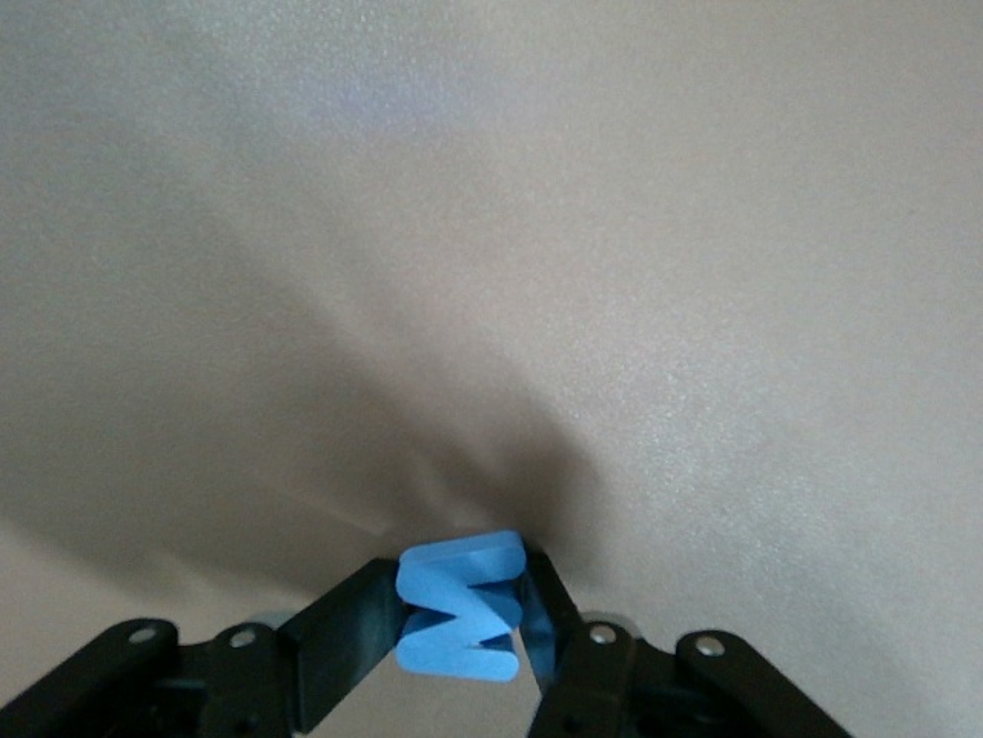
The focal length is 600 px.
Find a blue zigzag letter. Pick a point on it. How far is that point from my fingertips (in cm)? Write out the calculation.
Where the fingertips would meet: pixel (458, 601), depth ≈ 16.4 cm
Blue zigzag letter: pixel (458, 577), depth ≈ 13.9 cm
Ahead = object depth - fingertip depth = 13.9 - 16.4 = -2.5 cm
Right of the fingertips ≈ 0.2 cm
Down from the fingertips ≈ -1.5 cm
Distance = √(ahead² + right² + down²) = √((-2.5)² + 0.2² + (-1.5)²) = 2.9 cm
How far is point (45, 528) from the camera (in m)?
0.140
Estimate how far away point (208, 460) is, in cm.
13.9
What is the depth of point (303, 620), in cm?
11.8
